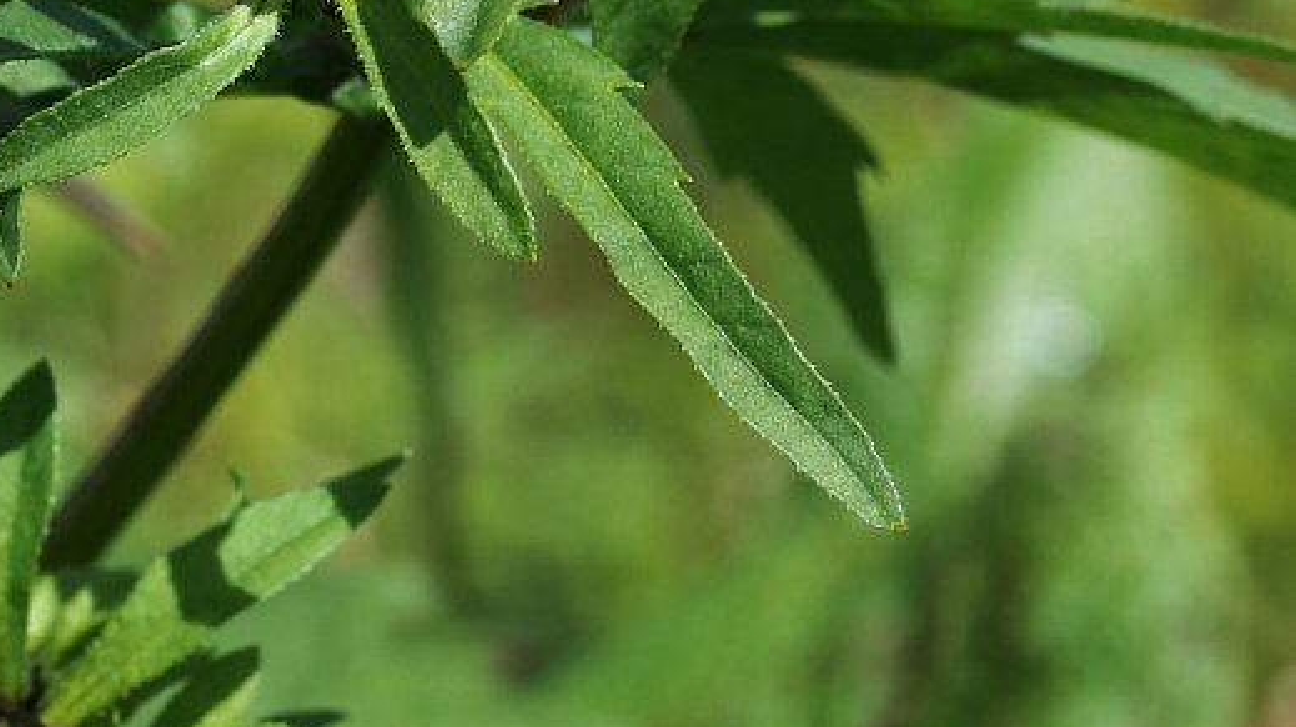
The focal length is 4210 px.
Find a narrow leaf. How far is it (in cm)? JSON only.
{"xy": [675, 258], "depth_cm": 23.6}
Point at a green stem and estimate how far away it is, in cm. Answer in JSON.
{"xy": [220, 341], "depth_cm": 27.4}
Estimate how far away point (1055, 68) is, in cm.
27.7
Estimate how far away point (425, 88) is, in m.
0.242
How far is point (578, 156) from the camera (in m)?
0.240
